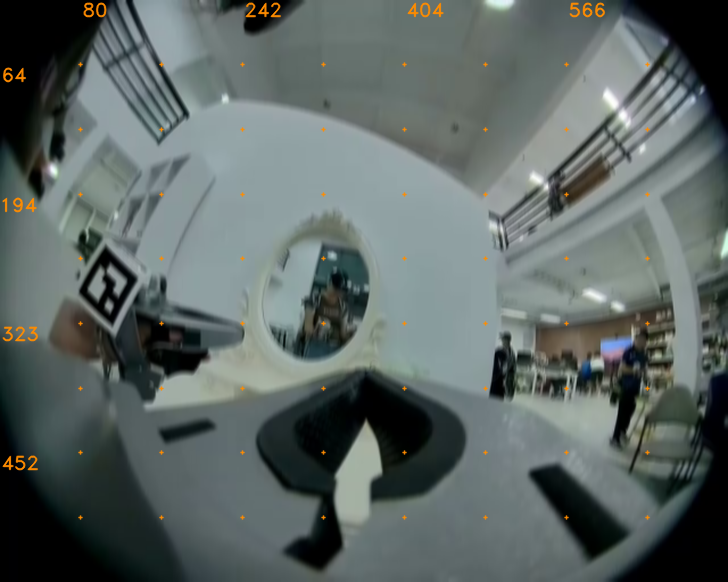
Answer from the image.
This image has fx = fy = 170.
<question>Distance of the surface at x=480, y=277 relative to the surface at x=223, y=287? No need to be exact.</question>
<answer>126 cm</answer>
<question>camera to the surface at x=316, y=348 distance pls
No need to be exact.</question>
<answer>67 cm</answer>
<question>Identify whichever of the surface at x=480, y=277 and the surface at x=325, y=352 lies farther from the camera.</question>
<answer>the surface at x=480, y=277</answer>
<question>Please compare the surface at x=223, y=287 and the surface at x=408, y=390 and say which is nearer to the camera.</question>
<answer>the surface at x=408, y=390</answer>
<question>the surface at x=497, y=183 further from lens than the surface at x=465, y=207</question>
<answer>yes</answer>
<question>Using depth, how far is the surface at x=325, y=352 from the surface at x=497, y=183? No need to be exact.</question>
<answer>529 cm</answer>
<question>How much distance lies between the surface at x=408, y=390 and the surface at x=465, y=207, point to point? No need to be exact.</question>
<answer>115 cm</answer>
